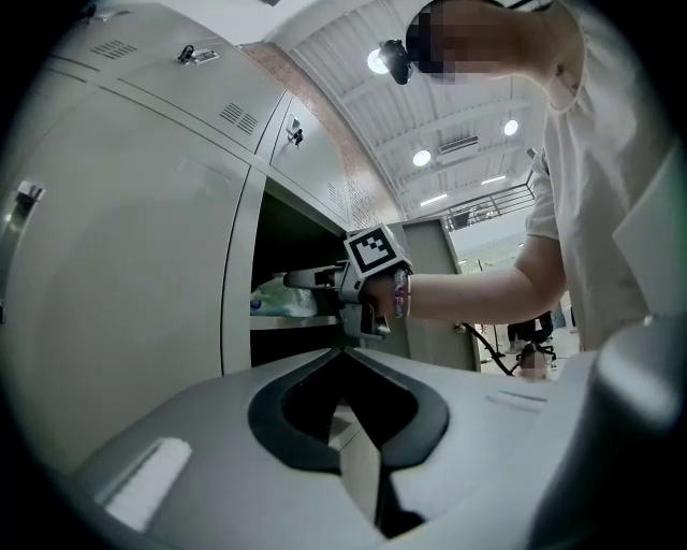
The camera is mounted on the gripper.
Find the distance between the spot at pixel (295,310) and the camera.
(A) 0.190 m
(B) 0.277 m
-> (B)
Find the distance between the spot at pixel (303,317) and the camera.
(A) 0.030 m
(B) 0.133 m
(C) 0.063 m
(D) 0.281 m
-> (D)
Find the distance between the spot at pixel (236,316) and the camera.
(A) 0.146 m
(B) 0.072 m
-> (A)
Find the distance between the spot at pixel (217,181) and the camera.
(A) 0.152 m
(B) 0.229 m
-> (A)
Find the distance between the spot at pixel (456,310) and the camera.
(A) 0.093 m
(B) 0.313 m
(C) 0.140 m
(D) 0.209 m
-> (D)
Find the distance between the spot at pixel (407,164) and the camera.
(A) 0.961 m
(B) 2.603 m
(C) 4.284 m
(D) 1.582 m
-> (C)
Camera-to-spot at pixel (271,397) range?
(A) 0.047 m
(B) 0.028 m
(C) 0.017 m
(D) 0.010 m
-> (A)
Kindly provide the distance between the spot at pixel (303,317) and the spot at pixel (236,316).
(A) 0.145 m
(B) 0.223 m
-> (A)
